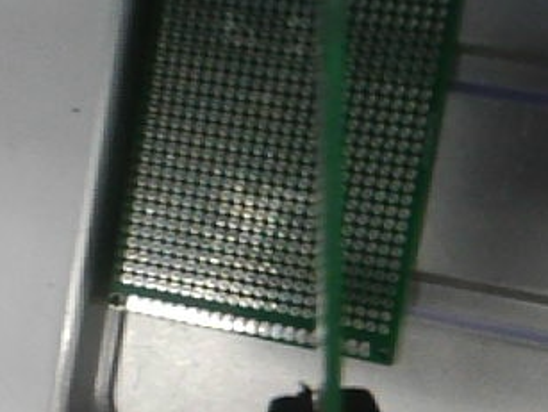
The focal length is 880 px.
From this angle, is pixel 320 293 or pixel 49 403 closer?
pixel 320 293

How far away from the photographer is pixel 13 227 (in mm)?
194

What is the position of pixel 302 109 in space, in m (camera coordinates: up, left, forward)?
(0.019, -0.006, 0.175)

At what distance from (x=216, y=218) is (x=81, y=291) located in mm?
33

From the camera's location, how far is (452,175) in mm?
169

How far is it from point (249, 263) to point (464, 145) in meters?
0.049

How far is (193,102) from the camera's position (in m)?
0.180

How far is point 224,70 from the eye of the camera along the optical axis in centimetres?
17.9

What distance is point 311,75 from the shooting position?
174 millimetres

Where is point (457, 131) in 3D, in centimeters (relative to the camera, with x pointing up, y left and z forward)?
(1.4, -3.5, 16.9)

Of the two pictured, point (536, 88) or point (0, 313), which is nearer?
point (536, 88)

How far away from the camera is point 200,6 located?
0.587 feet

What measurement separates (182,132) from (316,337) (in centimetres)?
5.0

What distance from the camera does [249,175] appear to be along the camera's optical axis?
178 millimetres

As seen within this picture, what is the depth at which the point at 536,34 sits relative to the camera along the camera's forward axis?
0.541 feet

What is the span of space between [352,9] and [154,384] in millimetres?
87

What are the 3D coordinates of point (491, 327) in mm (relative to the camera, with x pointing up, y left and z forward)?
(-24, -42, 169)

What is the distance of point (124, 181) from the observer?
18.3 cm

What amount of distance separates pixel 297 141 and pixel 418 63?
0.028 m

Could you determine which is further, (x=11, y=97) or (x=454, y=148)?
(x=11, y=97)
